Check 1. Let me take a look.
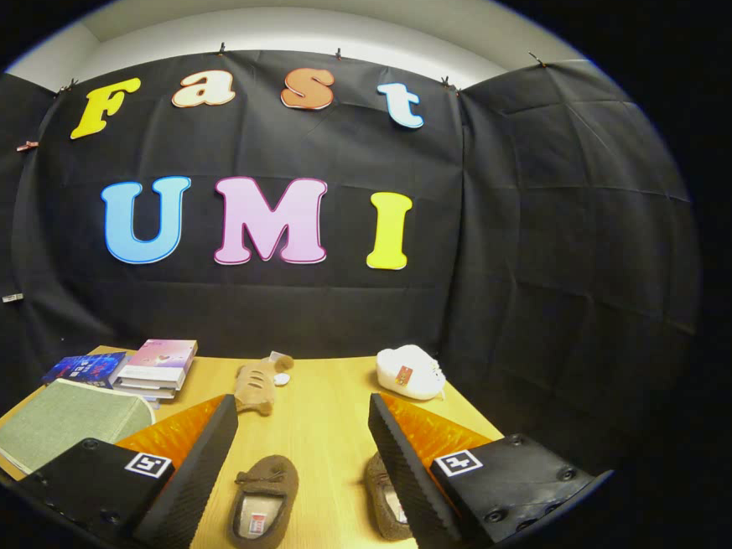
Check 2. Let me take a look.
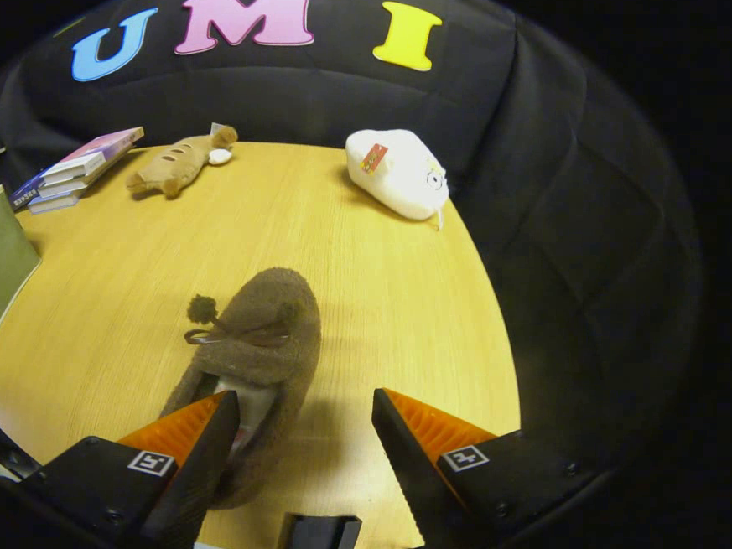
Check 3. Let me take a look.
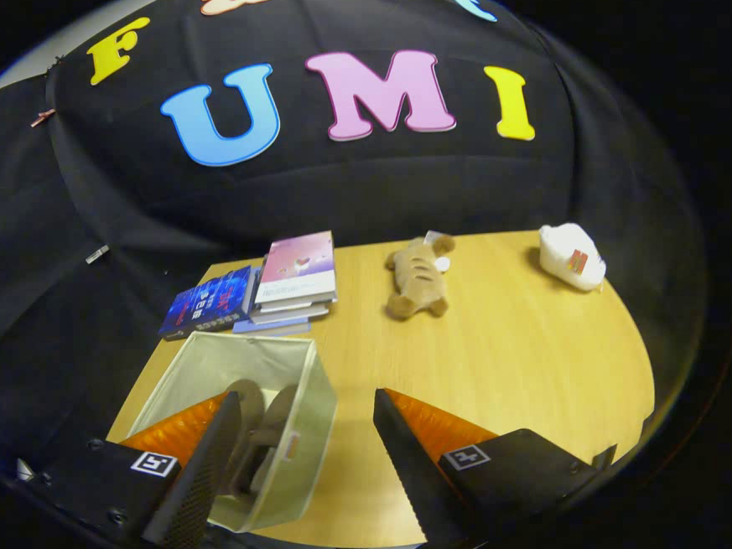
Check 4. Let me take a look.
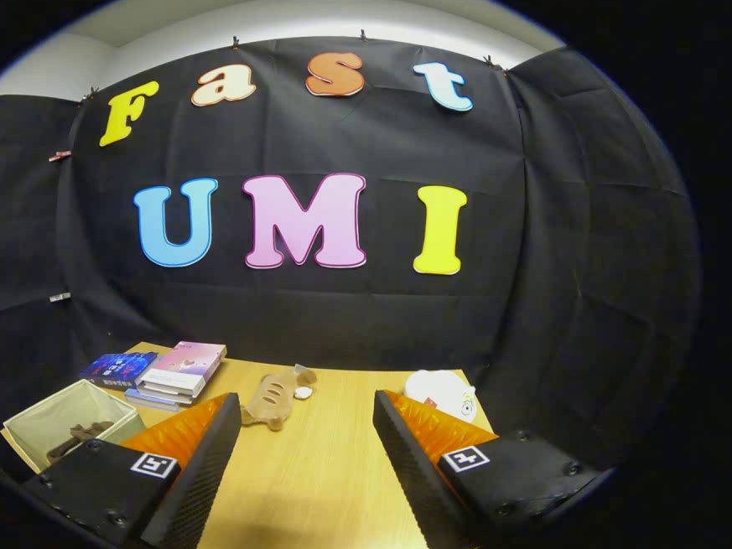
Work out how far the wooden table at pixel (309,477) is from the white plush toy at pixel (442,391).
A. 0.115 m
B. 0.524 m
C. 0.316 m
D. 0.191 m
C
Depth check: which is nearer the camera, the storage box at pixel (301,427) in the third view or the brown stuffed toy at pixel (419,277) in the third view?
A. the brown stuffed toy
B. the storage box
B
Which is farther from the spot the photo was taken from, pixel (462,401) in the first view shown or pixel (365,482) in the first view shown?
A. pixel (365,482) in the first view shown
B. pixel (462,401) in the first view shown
B
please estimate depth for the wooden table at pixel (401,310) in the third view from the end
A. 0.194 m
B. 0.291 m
B
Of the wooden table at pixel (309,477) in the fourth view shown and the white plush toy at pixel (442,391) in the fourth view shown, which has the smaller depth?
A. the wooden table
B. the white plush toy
A
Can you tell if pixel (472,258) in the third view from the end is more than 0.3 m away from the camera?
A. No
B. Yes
B
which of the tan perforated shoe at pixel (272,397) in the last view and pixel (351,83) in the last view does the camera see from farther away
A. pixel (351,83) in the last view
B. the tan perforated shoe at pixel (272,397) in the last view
A
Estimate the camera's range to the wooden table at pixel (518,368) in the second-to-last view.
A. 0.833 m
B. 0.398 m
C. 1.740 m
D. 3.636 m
B
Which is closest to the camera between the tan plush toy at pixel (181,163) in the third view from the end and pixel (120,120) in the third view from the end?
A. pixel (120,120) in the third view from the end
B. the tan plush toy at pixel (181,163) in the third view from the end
B
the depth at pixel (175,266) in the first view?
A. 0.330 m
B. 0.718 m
B
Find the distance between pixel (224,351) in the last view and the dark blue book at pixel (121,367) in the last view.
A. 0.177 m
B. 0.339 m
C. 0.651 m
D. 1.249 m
B
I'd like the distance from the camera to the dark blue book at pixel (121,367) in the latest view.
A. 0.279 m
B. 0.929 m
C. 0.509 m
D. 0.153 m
C
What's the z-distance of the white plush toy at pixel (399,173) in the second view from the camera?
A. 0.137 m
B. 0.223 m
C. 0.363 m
C
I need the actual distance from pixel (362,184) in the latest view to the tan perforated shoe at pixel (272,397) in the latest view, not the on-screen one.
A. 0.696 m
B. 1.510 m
A
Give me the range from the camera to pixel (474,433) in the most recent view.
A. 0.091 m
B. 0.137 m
A
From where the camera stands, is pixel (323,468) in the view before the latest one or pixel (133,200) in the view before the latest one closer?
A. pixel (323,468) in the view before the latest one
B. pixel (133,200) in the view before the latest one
A
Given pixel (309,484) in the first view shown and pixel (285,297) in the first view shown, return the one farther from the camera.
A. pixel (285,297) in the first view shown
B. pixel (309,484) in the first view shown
A
